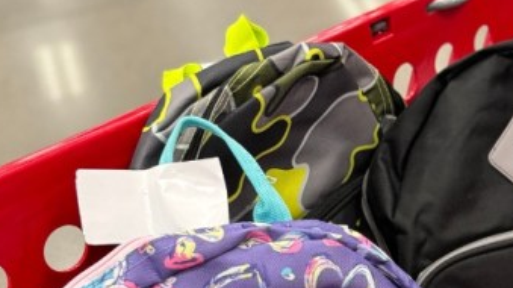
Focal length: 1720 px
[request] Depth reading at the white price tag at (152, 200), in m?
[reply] 1.24 meters
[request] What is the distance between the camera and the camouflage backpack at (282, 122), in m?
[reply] 1.34 meters
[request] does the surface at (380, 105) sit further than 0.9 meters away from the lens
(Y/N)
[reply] Y
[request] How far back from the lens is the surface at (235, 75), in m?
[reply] 1.30 meters
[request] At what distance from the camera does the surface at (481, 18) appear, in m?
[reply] 1.53 meters
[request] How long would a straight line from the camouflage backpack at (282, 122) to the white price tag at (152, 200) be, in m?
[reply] 0.15 meters
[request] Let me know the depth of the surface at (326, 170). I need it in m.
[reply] 1.36 meters
